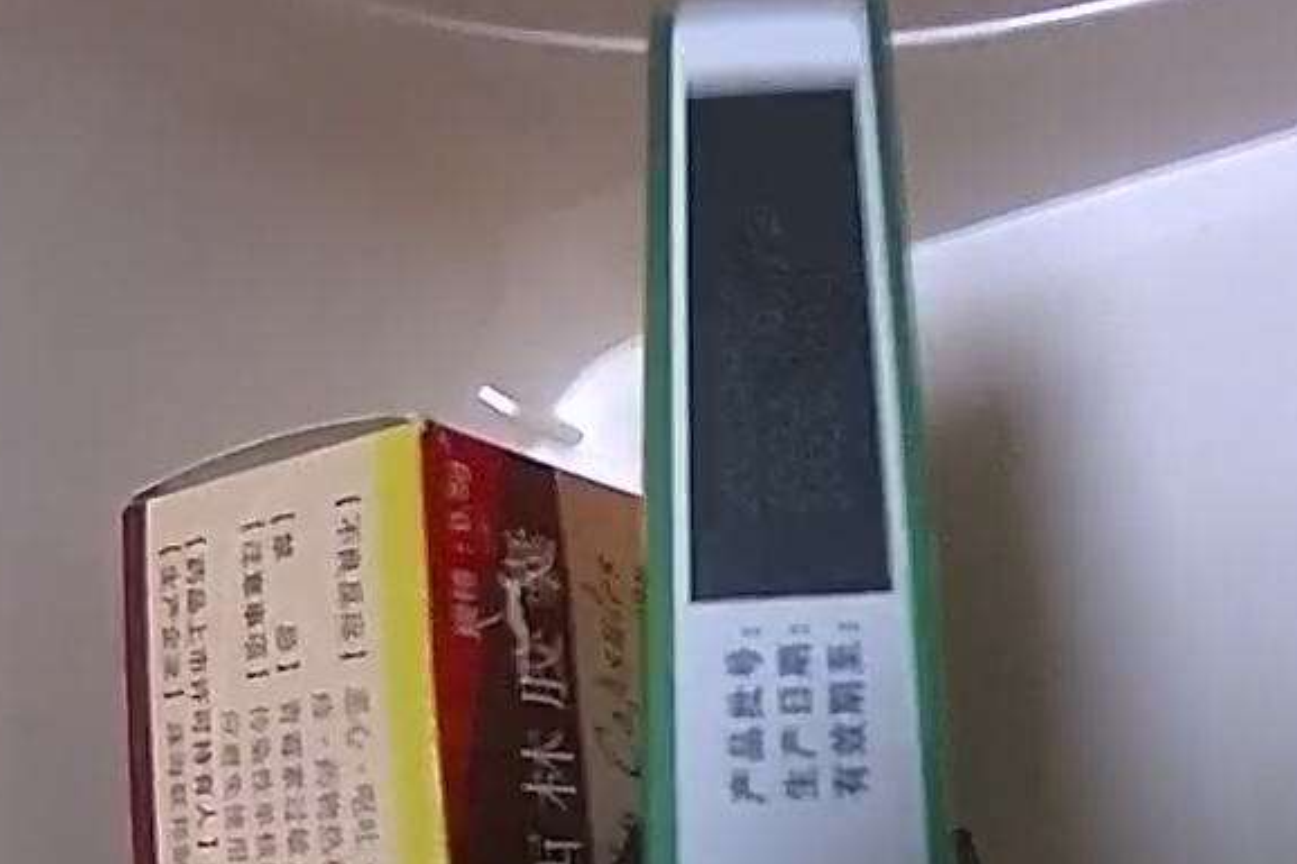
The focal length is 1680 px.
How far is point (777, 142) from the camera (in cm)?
10.7
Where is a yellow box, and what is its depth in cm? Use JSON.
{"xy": [357, 683], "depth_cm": 15.0}
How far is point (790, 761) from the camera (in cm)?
9.2
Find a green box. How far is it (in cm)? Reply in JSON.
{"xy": [784, 481], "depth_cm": 9.8}
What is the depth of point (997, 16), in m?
0.175
